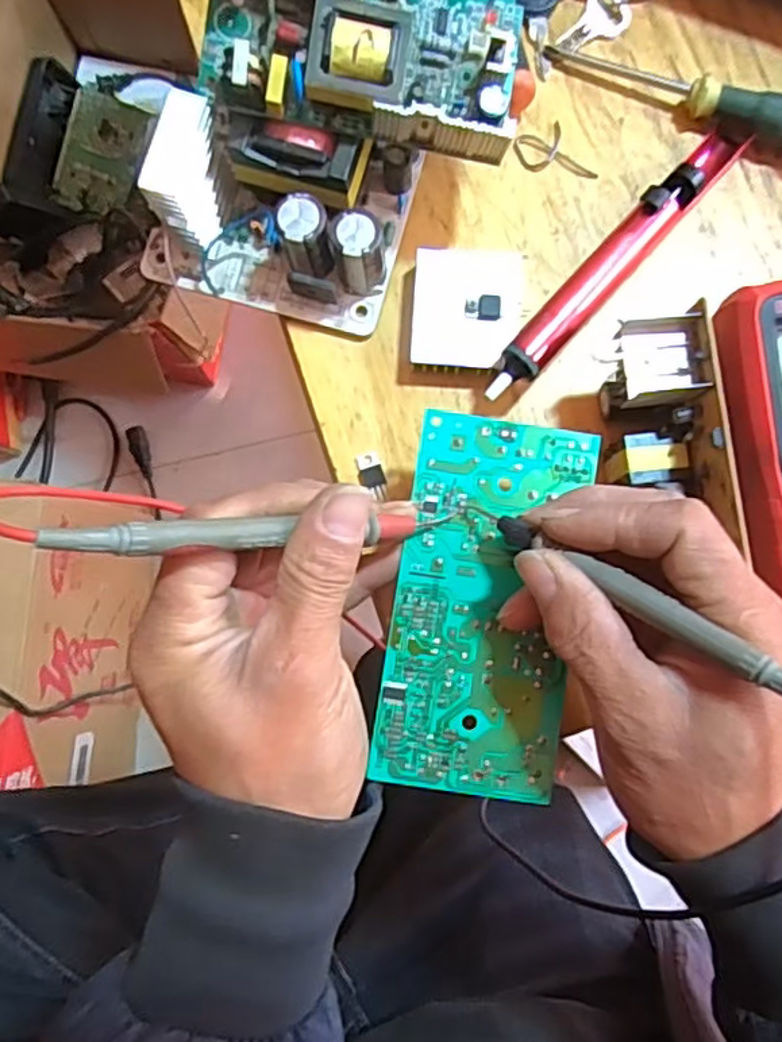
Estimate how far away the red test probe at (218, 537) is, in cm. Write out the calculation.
Opposite edges: (30, 543), (442, 524)
Physical size: about 13.9 cm
Size in pixels = sqrt((442 - 30)^2 + (543 - 524)^2) = 412 px
Focal length: about 760 px
Depth = focal length * physical size / size in pixels = 760 * 13.9 / 412 = 25.6 cm
